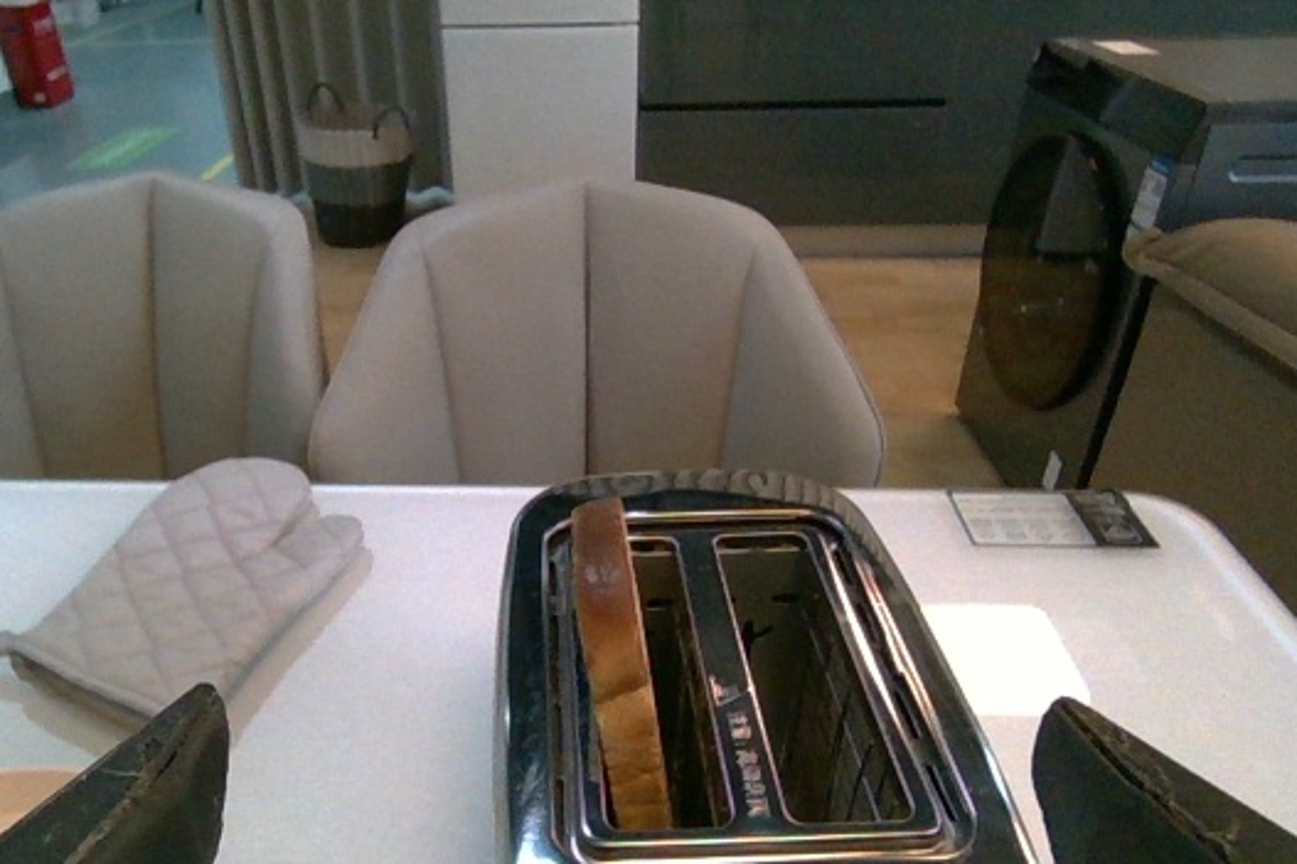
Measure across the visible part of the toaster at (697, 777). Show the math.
Physical size ≈ 15.2 cm
Edges: (495, 777), (1002, 777)
Size in the image = 1002 - 495 = 507 px
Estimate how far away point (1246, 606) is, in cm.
65.1
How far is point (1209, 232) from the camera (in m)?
1.37
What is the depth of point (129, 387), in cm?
100.2
